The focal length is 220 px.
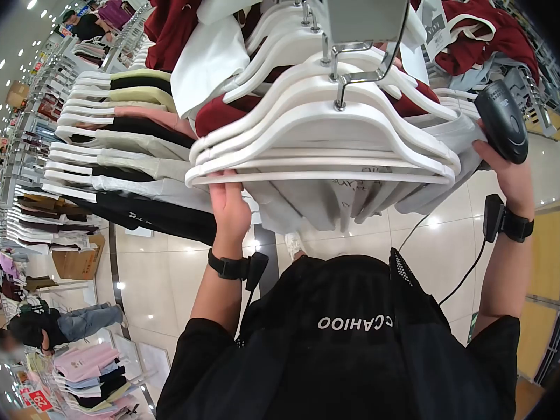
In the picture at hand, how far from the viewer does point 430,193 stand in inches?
14.53

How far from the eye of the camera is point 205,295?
0.34m

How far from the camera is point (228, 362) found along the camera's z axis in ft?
0.72

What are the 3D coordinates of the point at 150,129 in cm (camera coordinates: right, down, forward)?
(-27.2, -17.4, 37.4)

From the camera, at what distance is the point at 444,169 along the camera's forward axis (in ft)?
0.65

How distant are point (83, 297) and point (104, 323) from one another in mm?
670

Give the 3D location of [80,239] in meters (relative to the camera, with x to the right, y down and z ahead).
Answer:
(-1.212, 0.170, 0.875)

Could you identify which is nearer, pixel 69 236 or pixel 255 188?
pixel 255 188

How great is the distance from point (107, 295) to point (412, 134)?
2.49 meters

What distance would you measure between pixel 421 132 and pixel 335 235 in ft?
4.21

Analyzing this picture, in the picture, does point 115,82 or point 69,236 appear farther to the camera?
point 69,236

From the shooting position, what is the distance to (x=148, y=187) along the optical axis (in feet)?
0.98

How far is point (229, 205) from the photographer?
31.4cm

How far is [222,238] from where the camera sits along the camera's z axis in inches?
13.42

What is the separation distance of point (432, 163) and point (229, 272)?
1.102 feet

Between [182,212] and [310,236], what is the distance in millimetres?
1092

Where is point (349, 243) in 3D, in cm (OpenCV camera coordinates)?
(47.8, 22.8, 140.0)

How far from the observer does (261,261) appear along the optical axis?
14.68 inches

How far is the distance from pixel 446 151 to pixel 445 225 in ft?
4.53

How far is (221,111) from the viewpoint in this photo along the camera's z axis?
0.836 ft
